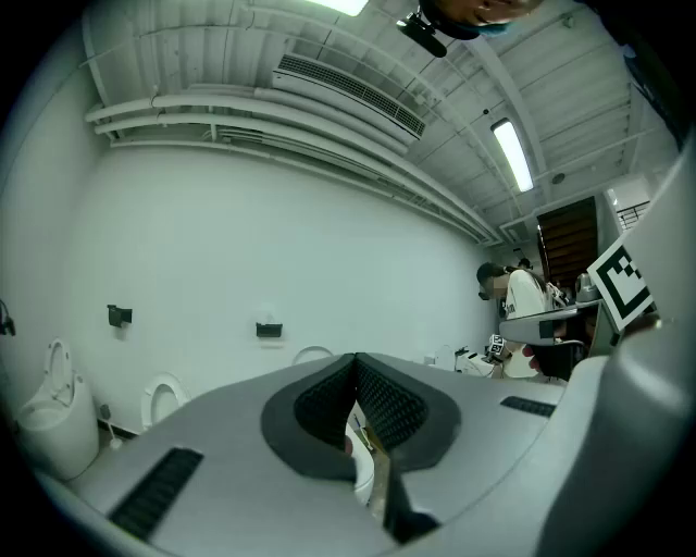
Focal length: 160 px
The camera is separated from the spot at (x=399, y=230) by 176.9 cm.
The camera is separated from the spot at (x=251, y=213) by 107.3 cm.
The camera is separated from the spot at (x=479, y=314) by 252.3 cm.
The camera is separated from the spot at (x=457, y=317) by 211.2 cm.
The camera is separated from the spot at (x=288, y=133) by 95.4 cm.
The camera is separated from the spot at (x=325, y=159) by 132.1 cm.
